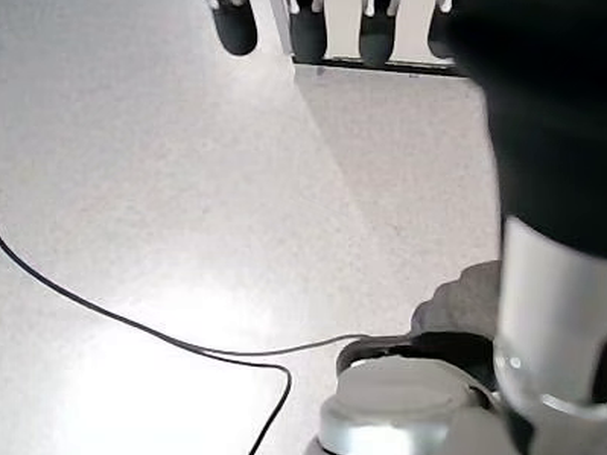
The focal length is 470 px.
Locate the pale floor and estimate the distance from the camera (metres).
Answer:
[90,268], 0.617 metres

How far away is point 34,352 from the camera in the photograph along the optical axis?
603 millimetres

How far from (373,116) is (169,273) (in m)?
0.333

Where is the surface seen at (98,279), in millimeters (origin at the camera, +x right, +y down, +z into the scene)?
(-253, 63, 612)

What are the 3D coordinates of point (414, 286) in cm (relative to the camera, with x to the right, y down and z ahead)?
(13.5, 7.1, 55.2)

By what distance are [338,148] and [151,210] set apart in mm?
258

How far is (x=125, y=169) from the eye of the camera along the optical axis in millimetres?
648

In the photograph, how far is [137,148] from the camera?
0.654m

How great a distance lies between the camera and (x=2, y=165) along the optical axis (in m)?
0.675

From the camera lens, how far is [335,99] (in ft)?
2.070

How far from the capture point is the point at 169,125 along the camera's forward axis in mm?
656

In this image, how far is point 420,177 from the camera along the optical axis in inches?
23.08

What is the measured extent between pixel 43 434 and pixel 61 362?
7.8cm

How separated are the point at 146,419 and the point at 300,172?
34.0 centimetres

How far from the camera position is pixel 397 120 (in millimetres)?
610
